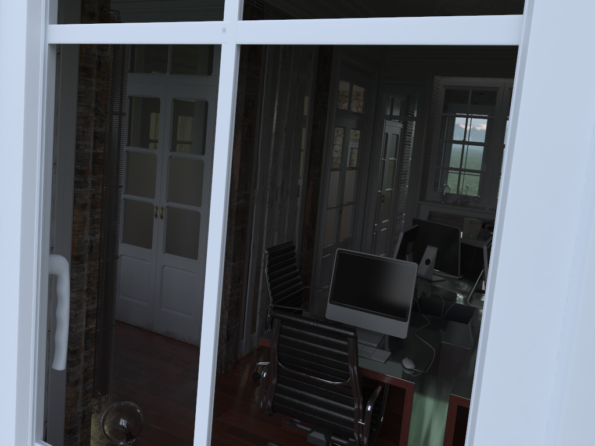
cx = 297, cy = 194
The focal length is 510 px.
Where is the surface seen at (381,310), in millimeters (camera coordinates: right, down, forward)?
(468, 648, 2871)

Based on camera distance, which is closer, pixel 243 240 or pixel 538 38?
pixel 538 38

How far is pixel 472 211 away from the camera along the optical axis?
597 cm

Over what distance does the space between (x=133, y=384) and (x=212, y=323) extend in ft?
11.5

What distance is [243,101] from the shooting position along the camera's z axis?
367 centimetres

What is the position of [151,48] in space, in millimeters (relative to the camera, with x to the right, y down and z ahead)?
(-1249, -1246, 4397)

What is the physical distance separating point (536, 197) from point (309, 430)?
2.64 m

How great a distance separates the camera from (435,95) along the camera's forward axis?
610 centimetres

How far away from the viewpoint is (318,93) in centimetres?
480

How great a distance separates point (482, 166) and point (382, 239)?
1902 millimetres

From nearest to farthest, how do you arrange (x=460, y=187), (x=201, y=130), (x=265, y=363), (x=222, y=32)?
(x=222, y=32) → (x=265, y=363) → (x=201, y=130) → (x=460, y=187)

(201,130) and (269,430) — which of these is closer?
(269,430)

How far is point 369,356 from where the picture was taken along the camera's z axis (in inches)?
106

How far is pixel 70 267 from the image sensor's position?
265 centimetres

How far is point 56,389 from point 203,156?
209 cm

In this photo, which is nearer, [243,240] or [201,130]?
[243,240]

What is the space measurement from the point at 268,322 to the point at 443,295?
53.3 inches

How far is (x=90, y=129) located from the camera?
2622mm

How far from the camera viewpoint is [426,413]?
2.85 meters

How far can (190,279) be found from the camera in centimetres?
435

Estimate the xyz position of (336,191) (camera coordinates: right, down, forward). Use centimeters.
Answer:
(42, -3, 559)

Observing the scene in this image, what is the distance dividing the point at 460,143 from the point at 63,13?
15.8 ft

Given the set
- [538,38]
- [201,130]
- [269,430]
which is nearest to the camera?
[538,38]
